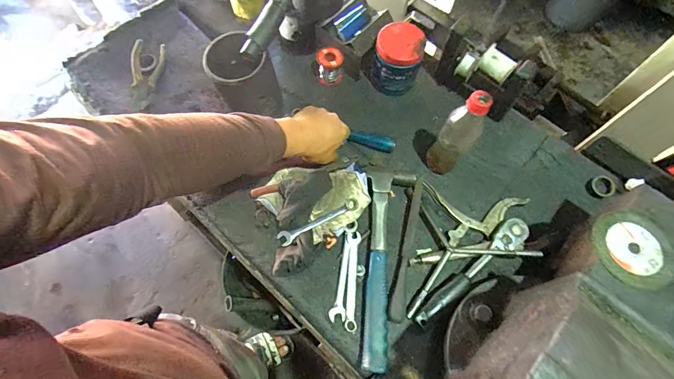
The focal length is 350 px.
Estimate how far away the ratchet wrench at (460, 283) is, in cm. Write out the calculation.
Opposite edges: (418, 324), (541, 252)
Physical size across the view: about 23.1 cm
Size in pixels = sqrt((541 - 418)^2 + (324 - 252)^2) = 143 px
Distance from the camera = focal length * physical size / size in pixels = 350 * 23.1 / 143 = 56.5 cm
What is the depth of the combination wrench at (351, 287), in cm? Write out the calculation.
Opposite edges: (354, 230), (352, 333)
Physical size across the view: about 16.9 cm
Size in pixels = sqrt((354 - 352)^2 + (333 - 230)^2) = 103 px
Distance from the camera = focal length * physical size / size in pixels = 350 * 16.9 / 103 = 57.4 cm
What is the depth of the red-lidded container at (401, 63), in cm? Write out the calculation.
Opposite edges: (403, 21), (392, 96)
Physical size across the view: about 15.3 cm
Size in pixels = sqrt((403 - 392)^2 + (96 - 21)^2) = 76 px
Distance from the camera = focal length * physical size / size in pixels = 350 * 15.3 / 76 = 70.5 cm
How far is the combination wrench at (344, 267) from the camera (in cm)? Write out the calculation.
Opposite edges: (352, 224), (343, 324)
Physical size across the view: about 16.7 cm
Size in pixels = sqrt((352 - 343)^2 + (324 - 224)^2) = 100 px
Distance from the camera = focal length * physical size / size in pixels = 350 * 16.7 / 100 = 58.5 cm
